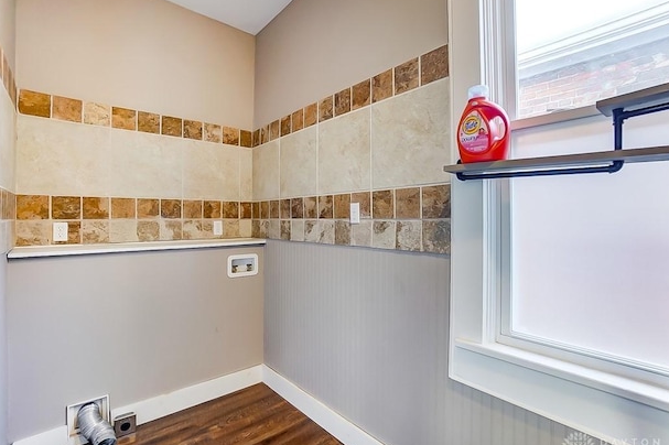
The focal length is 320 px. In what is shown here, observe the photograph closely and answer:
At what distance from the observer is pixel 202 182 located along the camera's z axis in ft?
6.71

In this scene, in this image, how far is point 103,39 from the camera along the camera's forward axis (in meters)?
1.71

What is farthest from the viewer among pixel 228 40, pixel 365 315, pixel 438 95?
pixel 228 40

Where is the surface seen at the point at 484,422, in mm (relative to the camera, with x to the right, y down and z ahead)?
(499, 668, 1049)

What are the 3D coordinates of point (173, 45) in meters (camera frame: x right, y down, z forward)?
(-0.99, -1.08, 1.94)

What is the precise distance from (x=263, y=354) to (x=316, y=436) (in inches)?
28.2

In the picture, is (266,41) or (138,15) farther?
(266,41)

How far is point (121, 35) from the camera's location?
1765 mm

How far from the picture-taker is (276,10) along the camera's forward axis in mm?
2037

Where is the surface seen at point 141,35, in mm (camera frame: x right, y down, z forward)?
(-1115, -1076, 1829)

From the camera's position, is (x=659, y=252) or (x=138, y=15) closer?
(x=659, y=252)

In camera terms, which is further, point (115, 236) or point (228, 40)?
point (228, 40)

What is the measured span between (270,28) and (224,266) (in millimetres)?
1620

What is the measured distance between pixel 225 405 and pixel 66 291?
1.06 meters

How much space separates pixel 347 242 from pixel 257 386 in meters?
1.28

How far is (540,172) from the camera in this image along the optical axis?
91 cm

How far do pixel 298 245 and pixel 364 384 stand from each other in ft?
2.73

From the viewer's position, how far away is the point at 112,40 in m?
1.73

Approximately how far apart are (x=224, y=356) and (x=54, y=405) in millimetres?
819

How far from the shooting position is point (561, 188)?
37.6 inches

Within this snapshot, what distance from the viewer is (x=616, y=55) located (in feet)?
2.82

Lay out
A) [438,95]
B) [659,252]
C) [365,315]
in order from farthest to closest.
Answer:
1. [365,315]
2. [438,95]
3. [659,252]

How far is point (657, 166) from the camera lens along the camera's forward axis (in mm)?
795
